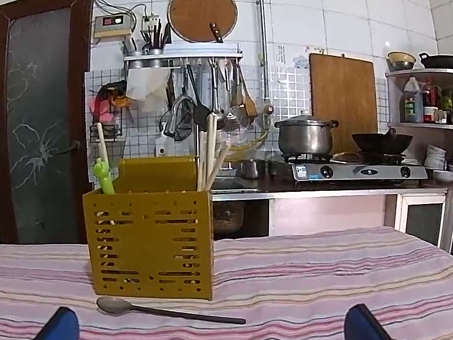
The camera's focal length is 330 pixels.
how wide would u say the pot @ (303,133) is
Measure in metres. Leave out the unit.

0.166

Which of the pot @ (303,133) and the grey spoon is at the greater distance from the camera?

pot

